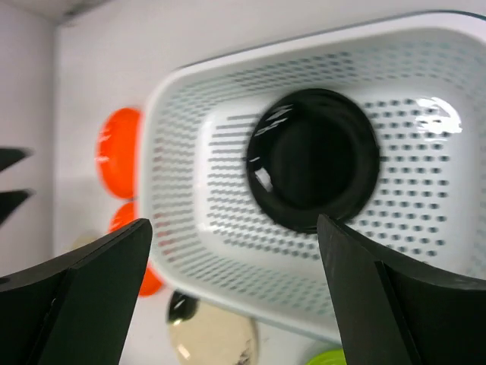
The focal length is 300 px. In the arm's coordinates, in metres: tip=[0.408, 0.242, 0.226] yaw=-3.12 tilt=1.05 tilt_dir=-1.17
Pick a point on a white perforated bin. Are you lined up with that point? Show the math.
White perforated bin: pixel (414, 70)
Going straight down, the gripper lands at: (342, 212)
Error right in the image ~ 0.073 m
Error up in the image ~ 0.121 m
Image right, in the arm's axes = (cos(yaw), sin(yaw)) = (cos(-3.12), sin(-3.12)) = (-1.000, -0.022)
Image up, in the arm's axes = (-sin(yaw), cos(yaw)) = (0.022, -1.000)
Move = error right * image right + error up * image up = 0.073 * (-1.000, -0.022) + 0.121 * (0.022, -1.000) = (-0.070, -0.123) m
Goal = tip + move = (0.408, 0.242) + (-0.070, -0.123) = (0.338, 0.119) m
Length of the move = sqrt((-0.070)**2 + (-0.123)**2) = 0.142 m
Lined up (within 0.02 m)? 0.142 >= 0.02, so no
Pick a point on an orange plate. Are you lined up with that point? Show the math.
Orange plate: pixel (117, 137)
Going straight down, the gripper lands at: (342, 212)
Error right in the image ~ -0.367 m
Error up in the image ~ 0.127 m
Image right, in the arm's axes = (cos(yaw), sin(yaw)) = (cos(-3.12), sin(-3.12)) = (-1.000, -0.022)
Image up, in the arm's axes = (-sin(yaw), cos(yaw)) = (0.022, -1.000)
Move = error right * image right + error up * image up = -0.367 * (-1.000, -0.022) + 0.127 * (0.022, -1.000) = (0.370, -0.119) m
Goal = tip + move = (0.408, 0.242) + (0.370, -0.119) = (0.778, 0.123) m
Length of the move = sqrt(0.370**2 + (-0.119)**2) = 0.389 m
Lined up (within 0.02 m)? 0.389 >= 0.02, so no
